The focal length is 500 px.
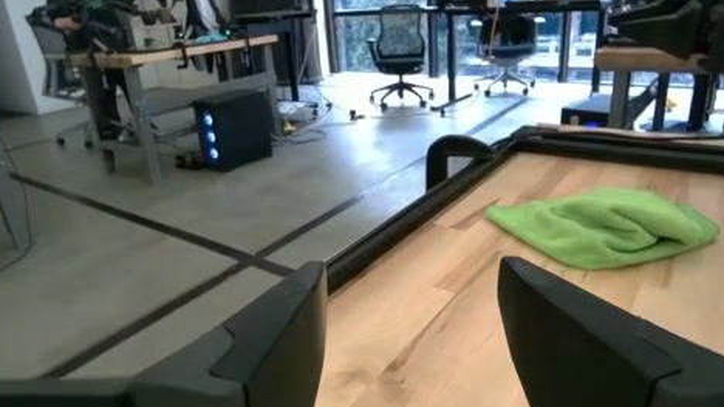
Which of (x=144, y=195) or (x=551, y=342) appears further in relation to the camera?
(x=144, y=195)

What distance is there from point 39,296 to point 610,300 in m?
2.355

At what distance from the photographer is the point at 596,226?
0.468m

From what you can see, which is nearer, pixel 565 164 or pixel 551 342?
pixel 551 342

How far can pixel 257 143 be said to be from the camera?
11.951ft

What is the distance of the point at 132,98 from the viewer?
10.520 ft

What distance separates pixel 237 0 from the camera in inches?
167.84

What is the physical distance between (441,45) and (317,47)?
148.9 cm

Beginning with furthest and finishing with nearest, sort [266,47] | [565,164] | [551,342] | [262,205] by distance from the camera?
1. [266,47]
2. [262,205]
3. [565,164]
4. [551,342]

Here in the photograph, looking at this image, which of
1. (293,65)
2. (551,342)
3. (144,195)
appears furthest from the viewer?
(293,65)

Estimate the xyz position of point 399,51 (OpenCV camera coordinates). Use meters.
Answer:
(0.376, -1.508, 4.952)

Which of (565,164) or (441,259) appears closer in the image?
(441,259)

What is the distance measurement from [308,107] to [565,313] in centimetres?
468.7

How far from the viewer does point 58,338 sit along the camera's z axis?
6.074 feet

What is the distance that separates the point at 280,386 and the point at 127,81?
351.3 centimetres

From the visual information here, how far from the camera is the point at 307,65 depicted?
18.574 feet

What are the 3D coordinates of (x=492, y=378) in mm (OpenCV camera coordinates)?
(89, 119, 343)

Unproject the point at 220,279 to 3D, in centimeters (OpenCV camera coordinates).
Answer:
(-60.9, 32.5, 216.4)

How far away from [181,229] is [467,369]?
2.523 meters

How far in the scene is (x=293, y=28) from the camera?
483.6cm

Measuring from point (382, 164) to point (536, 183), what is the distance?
2.783 metres

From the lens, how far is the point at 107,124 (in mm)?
3609

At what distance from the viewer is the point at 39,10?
3517mm
